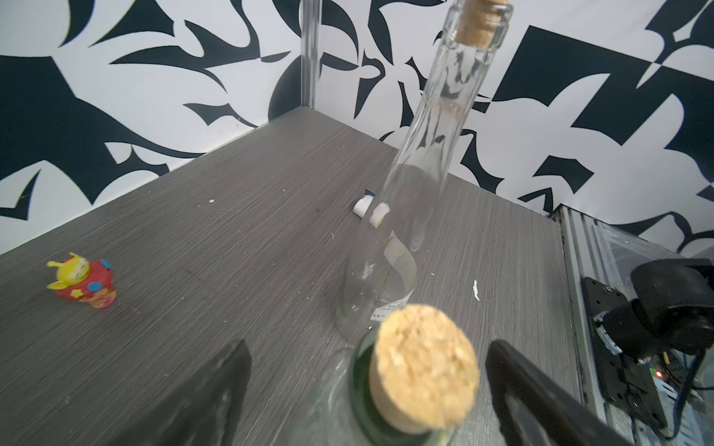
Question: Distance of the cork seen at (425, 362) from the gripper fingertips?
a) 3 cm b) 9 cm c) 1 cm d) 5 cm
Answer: d

